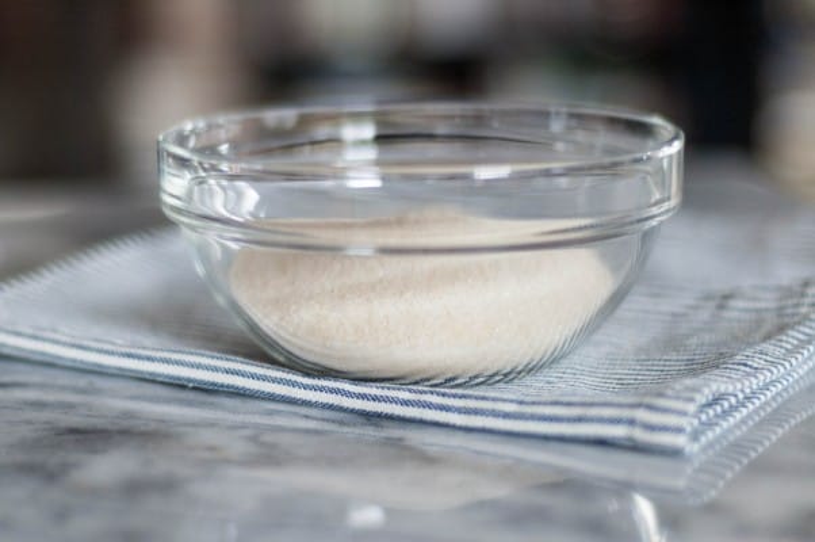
Q: What depth does the camera see the clear glass bowl near <423, 229> at?
1. 24.6 cm
2. 35.8 cm
A: 2.
Q: Could you estimate how far the white powder in bowl near <420, 298> is from the camera?
1. 16.8 cm
2. 24.6 cm
3. 36.0 cm
A: 3.
Q: What depth would a depth sensor at the camera report for the surface at <362, 408>?
1. 76.6 cm
2. 113.0 cm
3. 52.0 cm
4. 35.3 cm
A: 4.
Q: What is the direct line distance between the clear glass bowl near <423, 229> and the white powder in bowl near <420, 298>?
A: 1.5 cm
Q: Along the viewing direction, how far away is the surface at <243, 258>?
1. 37.4 cm
2. 151.8 cm
3. 75.3 cm
4. 18.5 cm
A: 1.
